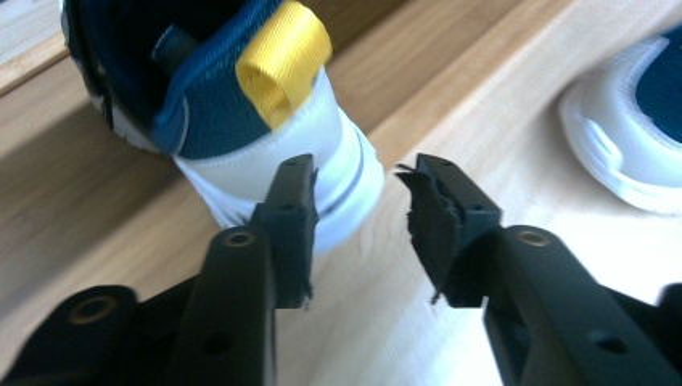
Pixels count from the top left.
**From where this photo was taken, how far away is the spot at (x=105, y=147)?**
Around 21 centimeters.

**The spot at (x=230, y=187) is how far from the camera?**
Around 14 centimeters.

**depth of the spot at (x=555, y=110) relative to the spot at (x=316, y=328), how much more**
Around 4 centimeters.

**What is the distance between the camera and the spot at (x=447, y=328)?**
Around 16 centimeters.

**What's the depth to the spot at (x=597, y=222)?**
Around 18 centimeters.

**What's the z-distance of the spot at (x=94, y=251) from the camera?**
Around 18 centimeters.

**Can you measure the spot at (x=597, y=222) to the spot at (x=94, y=251)?**
Around 27 centimeters.

